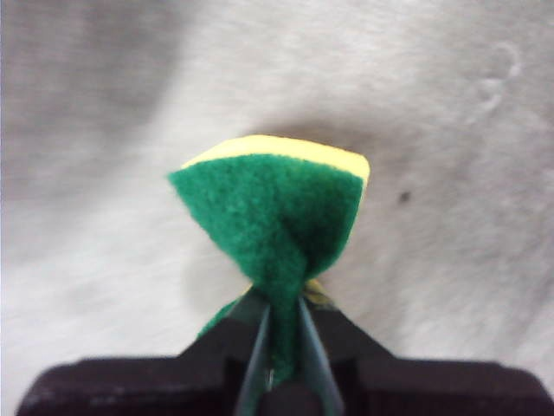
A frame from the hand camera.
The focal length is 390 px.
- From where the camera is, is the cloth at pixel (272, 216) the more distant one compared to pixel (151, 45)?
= no
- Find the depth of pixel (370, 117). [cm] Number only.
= 14.1
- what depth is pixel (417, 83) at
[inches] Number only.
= 5.4
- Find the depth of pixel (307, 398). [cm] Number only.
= 6.7
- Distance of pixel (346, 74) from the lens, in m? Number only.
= 0.141
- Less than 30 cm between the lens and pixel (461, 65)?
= yes
